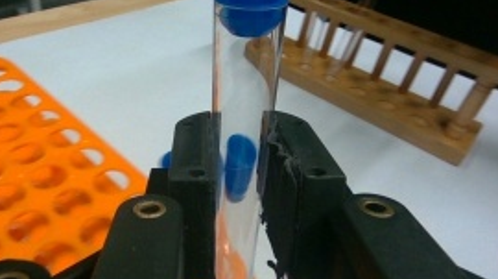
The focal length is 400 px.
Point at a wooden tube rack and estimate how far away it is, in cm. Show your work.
Pixel: (441, 128)
Edges: (370, 121), (405, 24)
Size in pixels = √((405 - 370)² + (121 - 24)²) = 103 px
Real size ≈ 8.9 cm
Distance from the camera = focal length · real size / size in pixels = 400 · 8.9 / 103 = 34.6 cm
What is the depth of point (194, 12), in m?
0.533
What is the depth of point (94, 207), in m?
0.192
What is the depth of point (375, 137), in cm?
35.7
